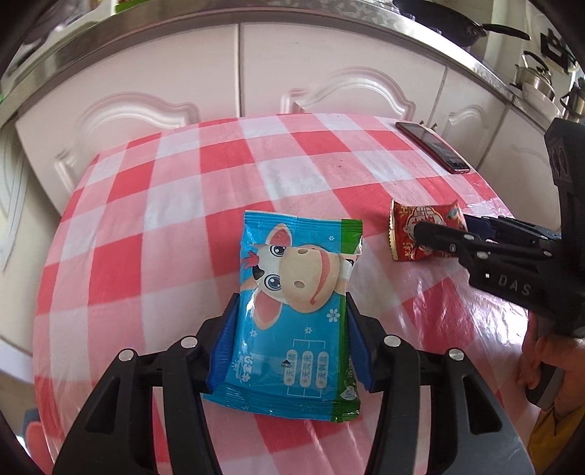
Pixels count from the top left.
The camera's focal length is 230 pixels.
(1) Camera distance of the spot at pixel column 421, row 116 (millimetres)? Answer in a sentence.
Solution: The z-distance from the camera to the spot at pixel column 421, row 116 is 382 millimetres.
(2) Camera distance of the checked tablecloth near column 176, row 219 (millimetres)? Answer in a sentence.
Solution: The z-distance from the camera to the checked tablecloth near column 176, row 219 is 166 millimetres.
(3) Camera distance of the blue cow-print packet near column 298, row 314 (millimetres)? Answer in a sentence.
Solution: The z-distance from the camera to the blue cow-print packet near column 298, row 314 is 106 millimetres.
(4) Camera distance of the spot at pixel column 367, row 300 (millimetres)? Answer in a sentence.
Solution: The z-distance from the camera to the spot at pixel column 367, row 300 is 138 millimetres.
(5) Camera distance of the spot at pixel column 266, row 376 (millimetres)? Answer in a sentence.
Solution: The z-distance from the camera to the spot at pixel column 266, row 376 is 89 millimetres.
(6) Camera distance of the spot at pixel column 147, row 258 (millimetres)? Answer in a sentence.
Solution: The z-distance from the camera to the spot at pixel column 147, row 258 is 143 millimetres.
